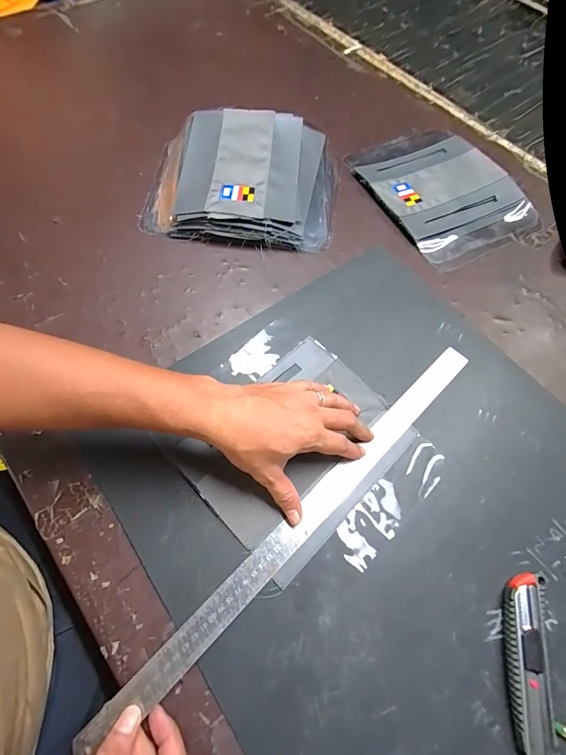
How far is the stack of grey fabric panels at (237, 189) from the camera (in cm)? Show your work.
Endpoints: (148, 195), (334, 195)
Physical span ~ 28.6 cm
Span in pixels = 334 - 148 = 186 px
Focal length ~ 360 px
Depth = focal length * physical span / span in pixels = 360 * 28.6 / 186 = 55.4 cm
